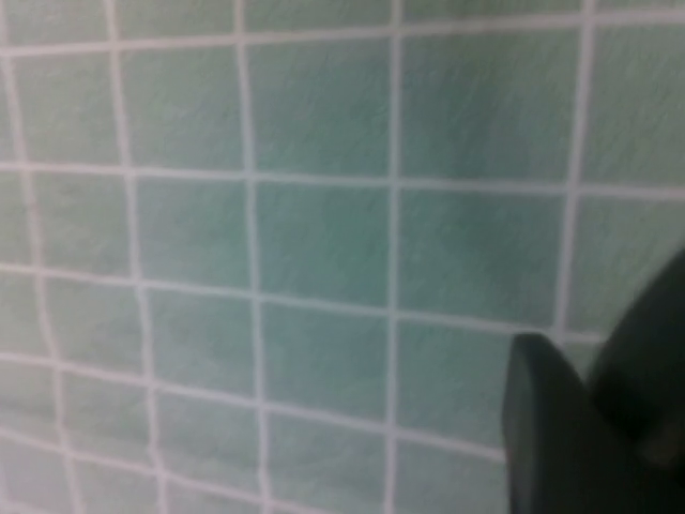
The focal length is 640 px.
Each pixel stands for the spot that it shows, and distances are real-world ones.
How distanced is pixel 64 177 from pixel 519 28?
181 mm

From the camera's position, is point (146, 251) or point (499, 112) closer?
point (499, 112)

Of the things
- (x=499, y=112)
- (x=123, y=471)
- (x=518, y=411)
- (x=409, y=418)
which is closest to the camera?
(x=518, y=411)

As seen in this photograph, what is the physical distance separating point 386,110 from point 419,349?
7.9 centimetres

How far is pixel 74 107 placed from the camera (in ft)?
0.820

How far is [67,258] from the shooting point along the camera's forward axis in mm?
271

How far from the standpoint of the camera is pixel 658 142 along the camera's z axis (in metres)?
0.173

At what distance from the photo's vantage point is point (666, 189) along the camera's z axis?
0.573 ft

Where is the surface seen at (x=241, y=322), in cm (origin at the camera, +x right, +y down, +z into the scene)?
(-3.5, 2.2, 24.5)

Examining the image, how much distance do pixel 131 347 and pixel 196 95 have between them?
109 mm

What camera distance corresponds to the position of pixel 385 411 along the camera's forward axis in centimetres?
22.9

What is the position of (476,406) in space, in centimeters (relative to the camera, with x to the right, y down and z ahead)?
(4.7, 4.7, 21.4)

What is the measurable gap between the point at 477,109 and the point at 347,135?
42mm

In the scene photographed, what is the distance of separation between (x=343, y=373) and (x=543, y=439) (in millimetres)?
155

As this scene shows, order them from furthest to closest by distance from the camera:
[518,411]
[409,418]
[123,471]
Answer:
[123,471] > [409,418] > [518,411]

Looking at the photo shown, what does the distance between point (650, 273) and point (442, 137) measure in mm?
70

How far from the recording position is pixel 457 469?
0.223m

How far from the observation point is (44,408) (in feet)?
0.992

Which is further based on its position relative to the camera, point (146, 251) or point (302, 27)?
point (146, 251)

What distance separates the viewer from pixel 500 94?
0.186 m

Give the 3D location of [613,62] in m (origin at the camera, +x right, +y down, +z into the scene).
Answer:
(0.074, -0.053, 0.172)

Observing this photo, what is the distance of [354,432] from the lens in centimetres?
23.7

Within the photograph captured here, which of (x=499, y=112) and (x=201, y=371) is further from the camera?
(x=201, y=371)
